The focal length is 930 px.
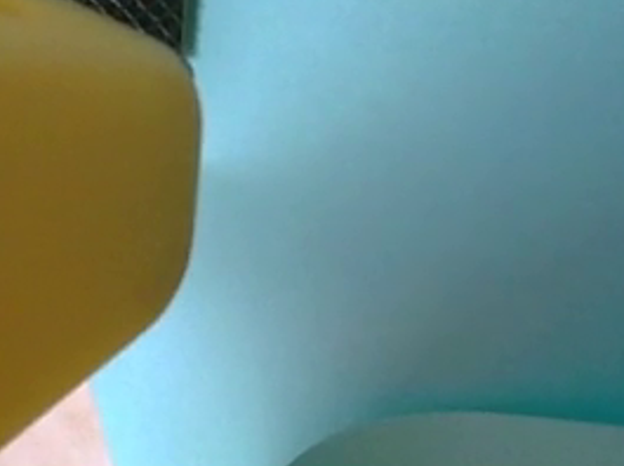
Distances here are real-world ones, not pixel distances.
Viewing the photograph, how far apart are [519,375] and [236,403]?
0.033 meters

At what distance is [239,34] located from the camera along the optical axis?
8.1 centimetres

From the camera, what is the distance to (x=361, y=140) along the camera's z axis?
0.076m

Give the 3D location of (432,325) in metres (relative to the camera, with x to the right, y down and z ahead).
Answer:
(0.010, 0.008, 0.076)

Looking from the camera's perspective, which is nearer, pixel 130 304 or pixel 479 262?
pixel 130 304

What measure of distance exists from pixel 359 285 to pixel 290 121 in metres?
0.015

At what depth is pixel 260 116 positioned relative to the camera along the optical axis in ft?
0.270

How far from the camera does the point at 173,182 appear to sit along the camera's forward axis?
0.048 m

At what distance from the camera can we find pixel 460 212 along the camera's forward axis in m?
0.072

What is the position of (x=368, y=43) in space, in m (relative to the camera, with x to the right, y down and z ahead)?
(0.004, -0.015, 0.073)

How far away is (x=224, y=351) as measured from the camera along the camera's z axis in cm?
9.4

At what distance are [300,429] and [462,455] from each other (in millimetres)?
20

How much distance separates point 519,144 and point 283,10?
2.3 centimetres

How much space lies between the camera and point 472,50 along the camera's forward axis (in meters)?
0.068

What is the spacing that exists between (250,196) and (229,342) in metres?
0.016

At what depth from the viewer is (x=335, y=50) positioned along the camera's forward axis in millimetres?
75

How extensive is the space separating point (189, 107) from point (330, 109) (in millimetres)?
30

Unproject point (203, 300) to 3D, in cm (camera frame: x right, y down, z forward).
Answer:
(-1.1, 0.7, 9.4)

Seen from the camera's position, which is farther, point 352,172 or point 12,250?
point 352,172

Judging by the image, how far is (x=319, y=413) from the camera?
8.7cm
